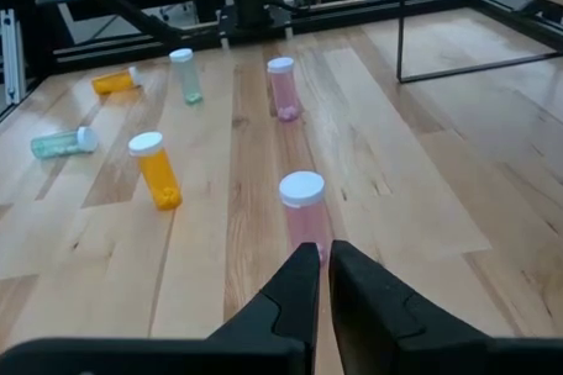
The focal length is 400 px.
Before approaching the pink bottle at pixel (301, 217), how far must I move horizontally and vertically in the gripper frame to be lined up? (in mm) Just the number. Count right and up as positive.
-2, -41
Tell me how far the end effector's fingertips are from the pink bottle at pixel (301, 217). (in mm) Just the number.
123
